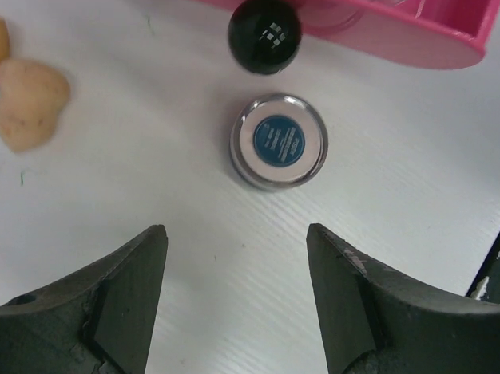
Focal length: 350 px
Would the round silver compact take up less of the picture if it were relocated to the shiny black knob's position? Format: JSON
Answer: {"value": "no"}
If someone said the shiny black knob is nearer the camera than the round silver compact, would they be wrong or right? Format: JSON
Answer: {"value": "right"}
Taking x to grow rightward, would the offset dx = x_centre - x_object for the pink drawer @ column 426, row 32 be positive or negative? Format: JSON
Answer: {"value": "negative"}
